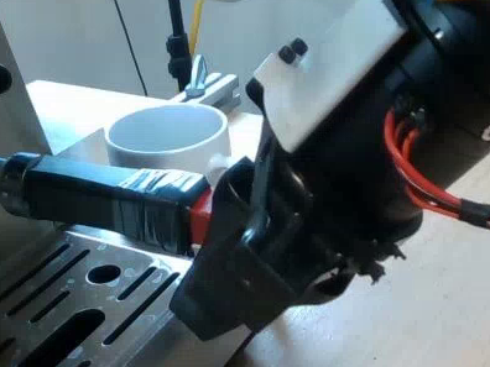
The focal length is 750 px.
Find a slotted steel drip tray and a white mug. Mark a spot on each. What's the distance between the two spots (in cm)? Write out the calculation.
Slotted steel drip tray: pixel (6, 335), depth ≈ 38.2 cm
White mug: pixel (167, 137), depth ≈ 52.7 cm
Gap across the image ≈ 14.3 cm
Depth gap = 52.7 − 38.2 = 14.5 cm
Total distance = √(gap across the image² + depth gap²) = √(14.3² + 14.5²) = 20.4 cm
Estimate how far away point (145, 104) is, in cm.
78.1
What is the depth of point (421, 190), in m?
0.219
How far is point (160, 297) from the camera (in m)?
0.396
